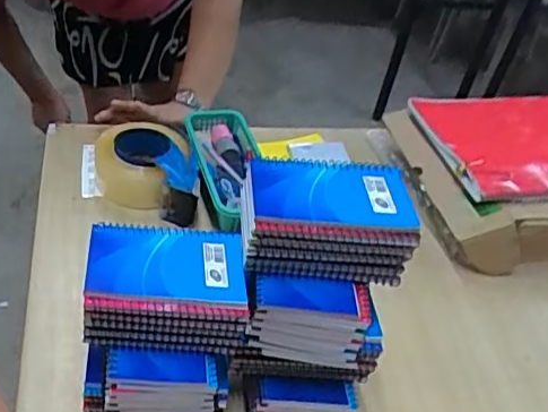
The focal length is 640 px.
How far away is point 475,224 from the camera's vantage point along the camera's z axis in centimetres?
86.5

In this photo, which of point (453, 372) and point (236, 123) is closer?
point (453, 372)

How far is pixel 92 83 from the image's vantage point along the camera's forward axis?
1833 millimetres

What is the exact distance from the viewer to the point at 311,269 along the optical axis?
542mm

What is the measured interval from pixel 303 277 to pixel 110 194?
397 mm

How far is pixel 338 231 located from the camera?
51.5 centimetres

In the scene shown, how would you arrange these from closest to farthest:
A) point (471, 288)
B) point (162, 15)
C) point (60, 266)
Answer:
point (60, 266), point (471, 288), point (162, 15)

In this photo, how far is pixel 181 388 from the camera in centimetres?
51.5

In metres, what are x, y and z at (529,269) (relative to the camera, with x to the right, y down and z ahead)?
(0.326, 0.084, 0.897)

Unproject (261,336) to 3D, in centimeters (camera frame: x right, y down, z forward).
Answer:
(-1.1, 11.0, 54.3)

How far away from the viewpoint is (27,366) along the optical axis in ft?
2.190

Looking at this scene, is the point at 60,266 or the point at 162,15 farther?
the point at 162,15

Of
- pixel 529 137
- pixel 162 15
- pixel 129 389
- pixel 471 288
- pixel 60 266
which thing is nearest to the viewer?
pixel 129 389

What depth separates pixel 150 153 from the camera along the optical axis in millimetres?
889

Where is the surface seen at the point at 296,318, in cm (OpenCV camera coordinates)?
(1.7, 9.1, 52.6)

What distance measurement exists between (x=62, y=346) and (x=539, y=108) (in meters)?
0.828

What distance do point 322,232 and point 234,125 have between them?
1.646 feet

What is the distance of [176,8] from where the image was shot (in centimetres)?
160.3

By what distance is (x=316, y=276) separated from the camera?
546 millimetres

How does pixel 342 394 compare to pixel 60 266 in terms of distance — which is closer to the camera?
pixel 342 394

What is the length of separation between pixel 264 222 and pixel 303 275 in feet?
0.226

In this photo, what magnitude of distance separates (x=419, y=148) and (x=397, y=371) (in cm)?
38.8

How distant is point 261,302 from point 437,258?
1.322 ft
